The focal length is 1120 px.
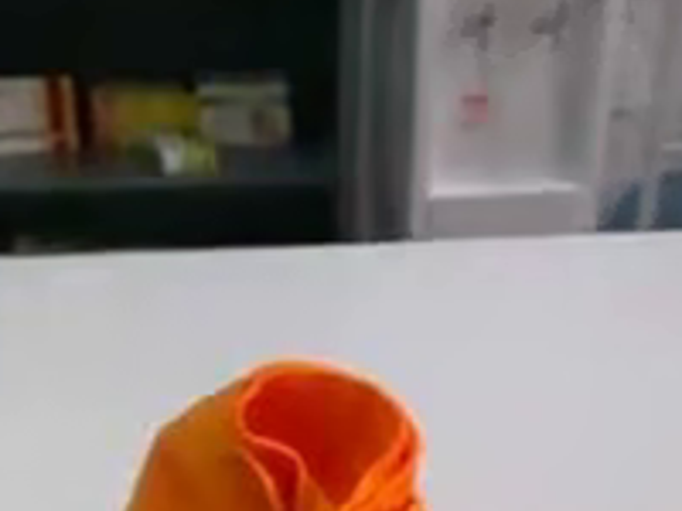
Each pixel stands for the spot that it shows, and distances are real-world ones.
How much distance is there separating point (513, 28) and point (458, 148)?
0.186m

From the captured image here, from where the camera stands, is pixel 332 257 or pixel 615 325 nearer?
pixel 615 325

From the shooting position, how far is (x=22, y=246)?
77.08 inches

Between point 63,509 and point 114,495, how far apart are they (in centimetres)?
2.1

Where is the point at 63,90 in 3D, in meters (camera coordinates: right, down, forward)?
(-0.440, -0.257, 1.809)

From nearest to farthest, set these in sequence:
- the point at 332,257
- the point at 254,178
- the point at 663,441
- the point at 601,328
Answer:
the point at 663,441, the point at 601,328, the point at 332,257, the point at 254,178

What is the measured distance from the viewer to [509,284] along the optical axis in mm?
626

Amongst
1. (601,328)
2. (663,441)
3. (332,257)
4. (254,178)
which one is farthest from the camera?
(254,178)

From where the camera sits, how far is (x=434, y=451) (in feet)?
1.567

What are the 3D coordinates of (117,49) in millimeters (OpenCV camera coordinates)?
(-362, -329, 1860)

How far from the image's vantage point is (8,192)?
1.679 meters

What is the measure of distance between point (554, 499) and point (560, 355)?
11.9cm

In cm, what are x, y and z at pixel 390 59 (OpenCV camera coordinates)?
(7.3, -28.3, 169.0)

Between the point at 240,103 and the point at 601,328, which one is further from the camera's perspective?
the point at 240,103

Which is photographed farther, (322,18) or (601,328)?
(322,18)

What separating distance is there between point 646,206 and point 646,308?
52.22 inches

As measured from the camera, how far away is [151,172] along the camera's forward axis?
1.718m

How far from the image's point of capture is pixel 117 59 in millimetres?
1868

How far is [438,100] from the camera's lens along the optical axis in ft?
5.329

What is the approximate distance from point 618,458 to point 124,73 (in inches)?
60.30

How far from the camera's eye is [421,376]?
535mm

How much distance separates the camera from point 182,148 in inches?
68.17

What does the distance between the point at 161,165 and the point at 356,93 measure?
0.326 m
